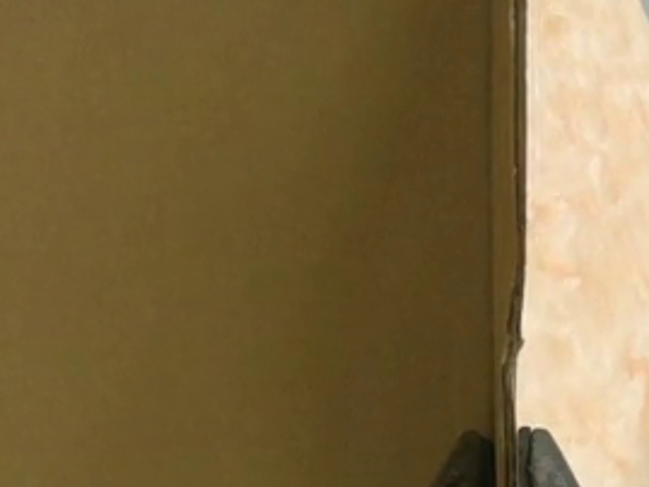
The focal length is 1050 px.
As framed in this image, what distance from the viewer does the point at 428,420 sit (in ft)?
0.563

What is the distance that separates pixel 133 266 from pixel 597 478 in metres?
0.423

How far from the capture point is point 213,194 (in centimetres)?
20.0

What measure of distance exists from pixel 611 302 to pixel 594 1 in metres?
0.168

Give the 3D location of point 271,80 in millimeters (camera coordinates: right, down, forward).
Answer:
(-8, -28, 187)

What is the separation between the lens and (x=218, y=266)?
0.201 m

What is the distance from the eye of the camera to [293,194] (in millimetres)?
187

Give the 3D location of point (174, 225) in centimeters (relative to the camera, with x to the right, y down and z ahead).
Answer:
(-2.7, -0.3, 20.7)

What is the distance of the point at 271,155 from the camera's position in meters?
0.190

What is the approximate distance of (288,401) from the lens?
0.191 m

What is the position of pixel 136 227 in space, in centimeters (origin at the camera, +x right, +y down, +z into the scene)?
(-3.5, -0.3, 21.4)

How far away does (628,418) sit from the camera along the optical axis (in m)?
0.591

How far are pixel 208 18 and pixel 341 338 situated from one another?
62mm

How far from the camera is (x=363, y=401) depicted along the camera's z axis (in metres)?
0.180

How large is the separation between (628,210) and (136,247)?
0.429 meters

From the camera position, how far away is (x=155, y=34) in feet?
0.670
